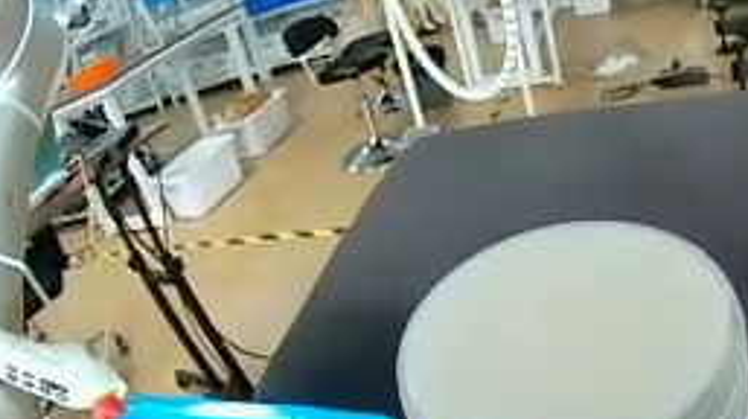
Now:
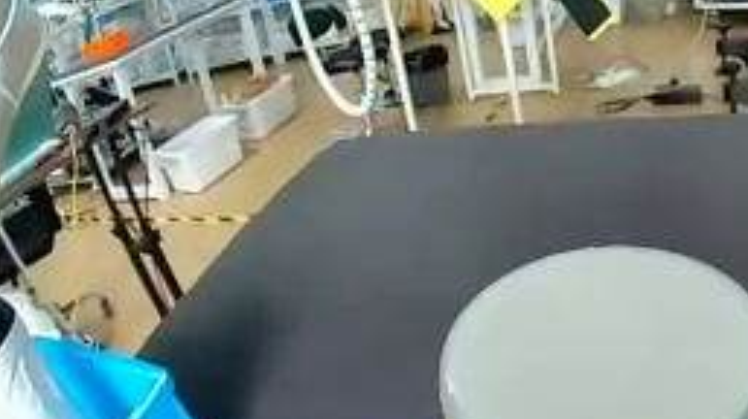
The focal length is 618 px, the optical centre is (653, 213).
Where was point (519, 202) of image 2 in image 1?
[669, 181]
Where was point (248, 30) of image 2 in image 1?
[236, 47]
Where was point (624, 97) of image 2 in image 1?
[629, 83]
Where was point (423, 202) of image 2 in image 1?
[558, 190]
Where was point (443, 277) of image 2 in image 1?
hidden
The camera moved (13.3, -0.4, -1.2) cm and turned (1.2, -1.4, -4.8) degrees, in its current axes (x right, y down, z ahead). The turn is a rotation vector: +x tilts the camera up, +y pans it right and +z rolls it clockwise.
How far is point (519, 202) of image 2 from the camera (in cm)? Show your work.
In image 1: (669, 181)
Lens distortion: small
Without the rotation = (669, 181) rotated by (-1.2, 1.4, 4.8) degrees = (686, 196)
Shift in x = 686 - 519 = 167 px
Pixels from centre = 686 - 653 = 33 px
Depth = (focal length * move right - pixels from centre * move ahead) / shift = (618 * 13.3 - 33 * (-1.2)) / 167 = (8219.4 - (-39.6)) / 167 = 8259 / 167 = 49.5 cm
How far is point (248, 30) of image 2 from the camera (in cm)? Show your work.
In image 1: (236, 47)
Lens distortion: too large to triangulate
Depth ~ 277.9 cm
